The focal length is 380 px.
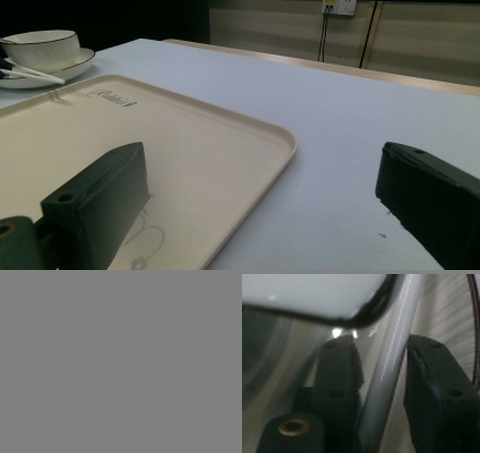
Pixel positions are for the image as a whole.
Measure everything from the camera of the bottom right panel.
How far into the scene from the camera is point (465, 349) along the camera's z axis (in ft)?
0.426

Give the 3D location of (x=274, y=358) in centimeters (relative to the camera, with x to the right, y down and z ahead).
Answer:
(-2.0, -0.1, 8.5)

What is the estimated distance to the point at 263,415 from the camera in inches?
4.40

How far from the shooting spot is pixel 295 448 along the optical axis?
0.207ft

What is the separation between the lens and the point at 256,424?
0.360 feet

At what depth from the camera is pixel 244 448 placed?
0.349 ft

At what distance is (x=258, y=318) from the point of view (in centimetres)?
7.5

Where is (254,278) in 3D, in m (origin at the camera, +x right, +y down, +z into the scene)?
(-0.017, -0.013, 0.057)

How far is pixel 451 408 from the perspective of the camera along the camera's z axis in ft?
0.241

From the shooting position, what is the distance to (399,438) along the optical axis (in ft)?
0.378

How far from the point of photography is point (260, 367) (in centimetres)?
9.1

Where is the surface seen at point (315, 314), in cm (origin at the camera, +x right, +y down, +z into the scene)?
(-0.6, -0.7, 5.1)
